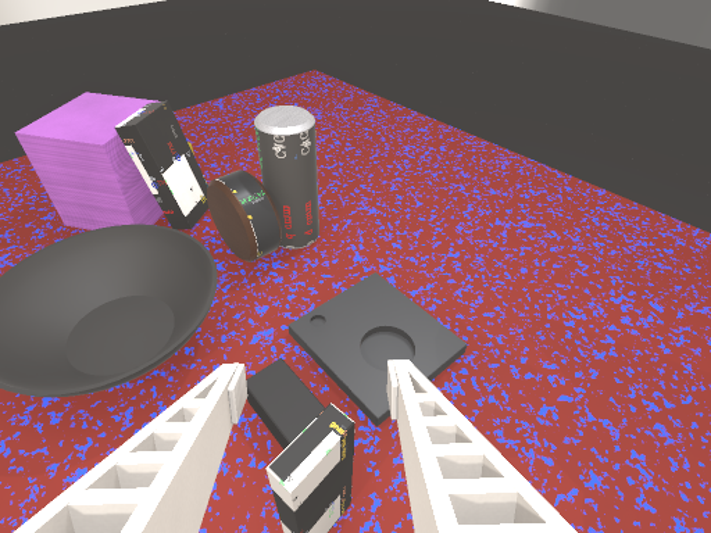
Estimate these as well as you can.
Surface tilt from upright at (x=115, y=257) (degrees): 42
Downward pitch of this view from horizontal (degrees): 43
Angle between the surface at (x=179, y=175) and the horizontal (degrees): 77
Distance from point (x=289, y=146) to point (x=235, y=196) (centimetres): 6.5
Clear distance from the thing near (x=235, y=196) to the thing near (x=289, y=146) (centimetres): 0.6
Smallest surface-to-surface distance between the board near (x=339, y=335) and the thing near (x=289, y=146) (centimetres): 7.9
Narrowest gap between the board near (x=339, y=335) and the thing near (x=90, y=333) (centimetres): 6.4
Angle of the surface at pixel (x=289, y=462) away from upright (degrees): 90
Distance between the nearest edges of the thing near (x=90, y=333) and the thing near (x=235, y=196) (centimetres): 3.6
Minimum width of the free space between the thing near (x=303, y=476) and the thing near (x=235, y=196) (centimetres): 20.7
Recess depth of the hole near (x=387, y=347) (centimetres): 0.8
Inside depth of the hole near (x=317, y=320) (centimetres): 0.5
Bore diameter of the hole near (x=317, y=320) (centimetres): 1.3
